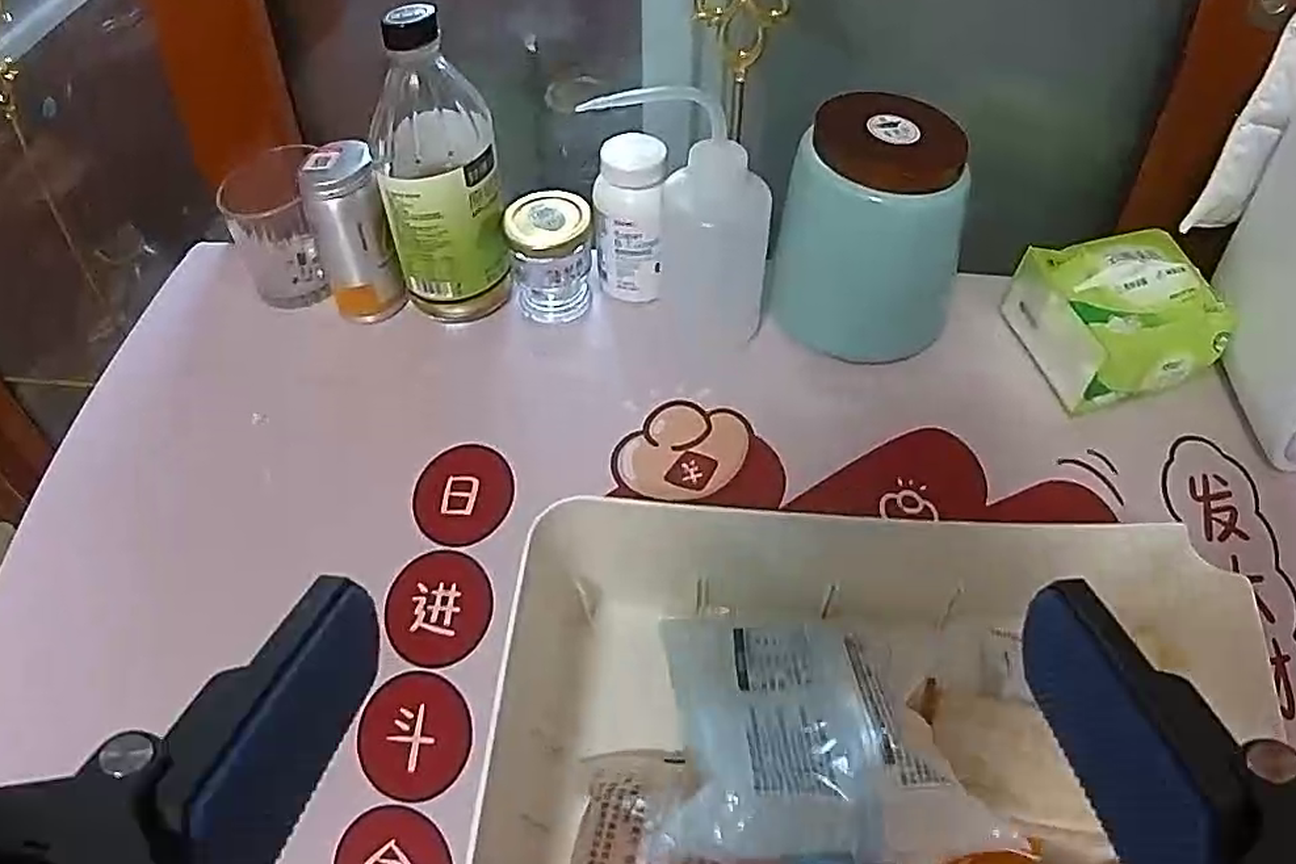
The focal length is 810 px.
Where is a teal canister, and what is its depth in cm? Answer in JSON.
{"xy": [875, 216], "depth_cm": 41.1}
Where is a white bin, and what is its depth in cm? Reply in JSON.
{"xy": [598, 565], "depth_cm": 34.9}
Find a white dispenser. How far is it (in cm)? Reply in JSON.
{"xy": [713, 222], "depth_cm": 42.8}
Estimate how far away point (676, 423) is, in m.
0.46
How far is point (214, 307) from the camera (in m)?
0.51
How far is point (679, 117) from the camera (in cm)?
50.6
